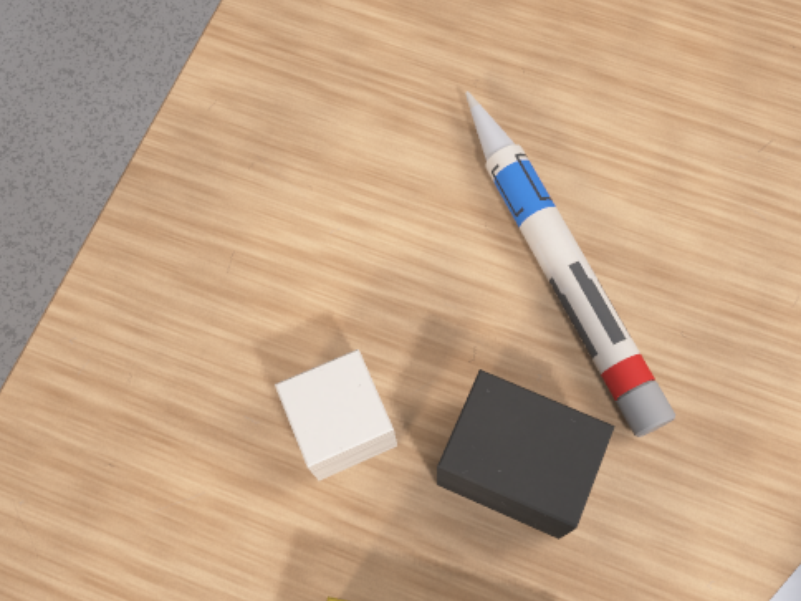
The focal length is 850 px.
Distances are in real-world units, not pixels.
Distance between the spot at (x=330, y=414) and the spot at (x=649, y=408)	103 millimeters
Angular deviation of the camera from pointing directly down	20°
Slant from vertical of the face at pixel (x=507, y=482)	89°
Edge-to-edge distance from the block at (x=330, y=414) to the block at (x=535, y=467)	17 millimeters
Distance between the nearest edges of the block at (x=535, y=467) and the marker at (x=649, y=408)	13 millimeters
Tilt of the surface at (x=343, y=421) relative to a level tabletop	0°
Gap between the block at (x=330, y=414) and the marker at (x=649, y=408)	71 millimeters
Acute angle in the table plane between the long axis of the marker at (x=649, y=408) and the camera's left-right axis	66°
